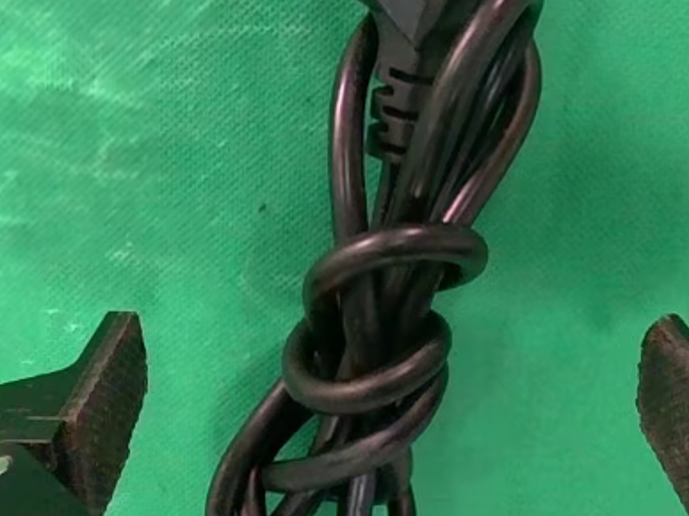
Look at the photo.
1. Could you estimate how far the spot at (558, 463) is from the camera (metres)?
0.206
2. What's the z-distance of the spot at (390, 125) from the camera (metres)?
0.144
3. If you stretched a string from the spot at (499, 191) straight to the spot at (604, 139), how long would it be (metres)?
0.027
4. Estimate depth: the spot at (499, 191). (Unit: metres)
0.185
5. Let me know whether the spot at (604, 139) is farther from the camera than 0.4 meters. Reply YES or NO.
NO
